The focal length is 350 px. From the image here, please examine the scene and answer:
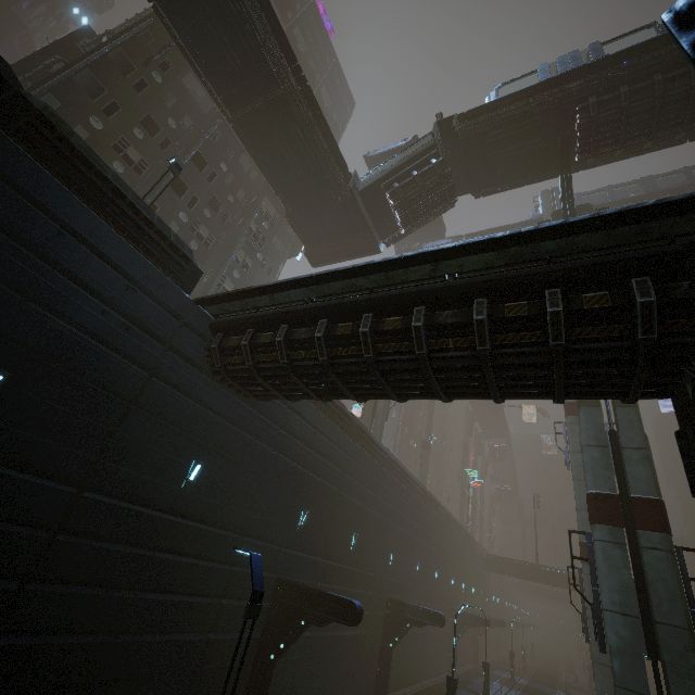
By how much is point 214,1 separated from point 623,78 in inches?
802

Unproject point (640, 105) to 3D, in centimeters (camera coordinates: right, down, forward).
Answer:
(1455, -1202, 1728)

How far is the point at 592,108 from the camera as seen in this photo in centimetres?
1797

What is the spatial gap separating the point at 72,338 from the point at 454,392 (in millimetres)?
9541

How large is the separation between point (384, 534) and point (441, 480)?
5189 centimetres

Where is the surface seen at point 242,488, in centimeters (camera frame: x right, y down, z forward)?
(-387, 519, 1284)

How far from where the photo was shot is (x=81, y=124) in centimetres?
1778

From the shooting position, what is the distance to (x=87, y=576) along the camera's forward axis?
27.1 ft

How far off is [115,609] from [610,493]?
16.0m

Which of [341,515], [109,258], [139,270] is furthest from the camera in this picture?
[341,515]

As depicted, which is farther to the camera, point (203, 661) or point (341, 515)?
point (341, 515)

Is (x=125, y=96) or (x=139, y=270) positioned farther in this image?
(x=125, y=96)

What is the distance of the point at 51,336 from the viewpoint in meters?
7.98

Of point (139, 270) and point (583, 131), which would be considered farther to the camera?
point (583, 131)

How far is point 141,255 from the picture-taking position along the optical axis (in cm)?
995

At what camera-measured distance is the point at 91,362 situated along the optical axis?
8648 millimetres

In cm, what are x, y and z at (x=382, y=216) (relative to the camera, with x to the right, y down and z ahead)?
(249, -924, 2455)

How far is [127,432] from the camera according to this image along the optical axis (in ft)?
31.1

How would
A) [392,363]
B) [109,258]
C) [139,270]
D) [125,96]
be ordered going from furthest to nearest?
[125,96], [139,270], [109,258], [392,363]

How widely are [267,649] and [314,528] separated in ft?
15.7

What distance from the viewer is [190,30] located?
57.1ft

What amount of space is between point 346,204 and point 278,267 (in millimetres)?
11047

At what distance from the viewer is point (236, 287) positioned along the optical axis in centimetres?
2620
